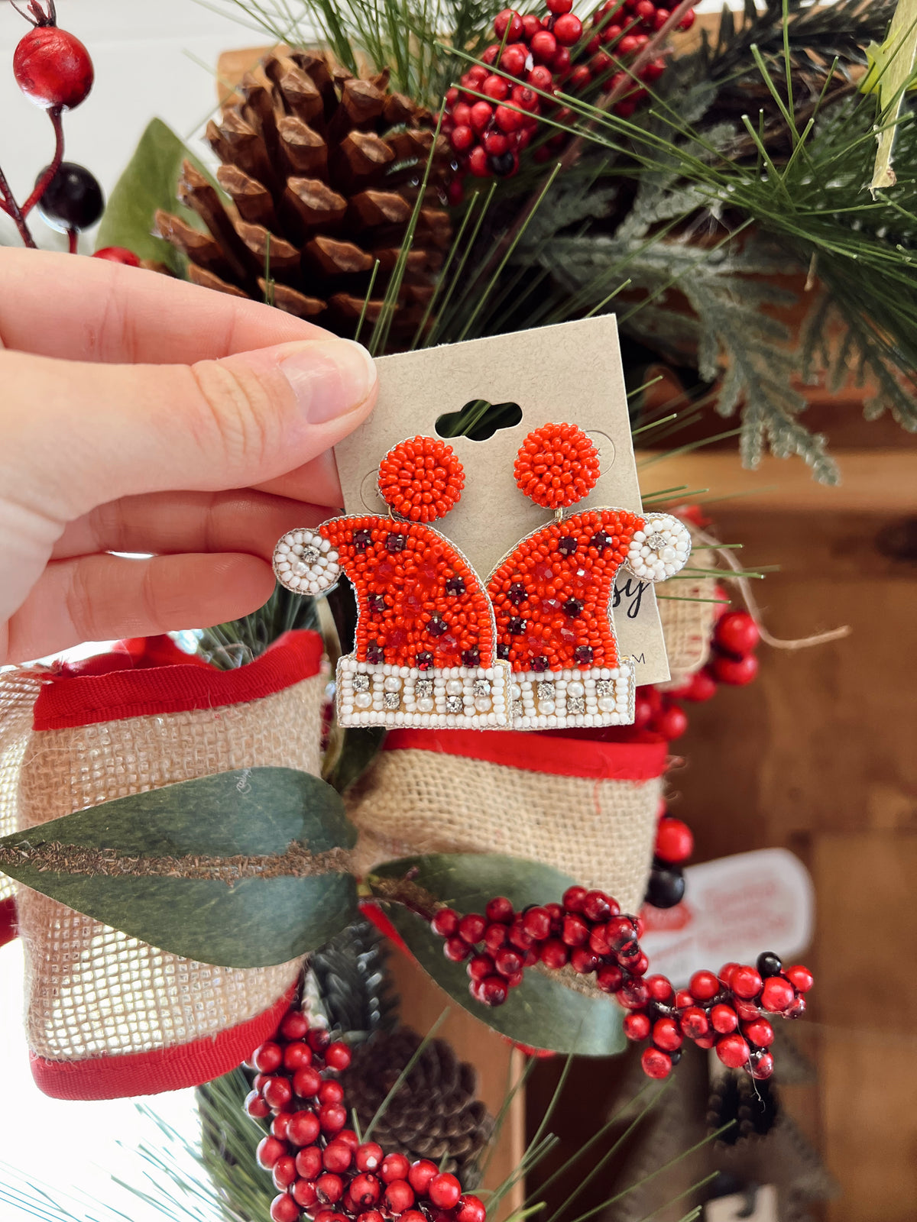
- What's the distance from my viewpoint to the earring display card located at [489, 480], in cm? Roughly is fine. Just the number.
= 21
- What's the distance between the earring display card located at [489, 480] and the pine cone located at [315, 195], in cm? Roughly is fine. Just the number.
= 6
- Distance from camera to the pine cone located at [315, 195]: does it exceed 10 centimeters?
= Yes
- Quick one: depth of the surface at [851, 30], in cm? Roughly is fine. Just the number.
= 24
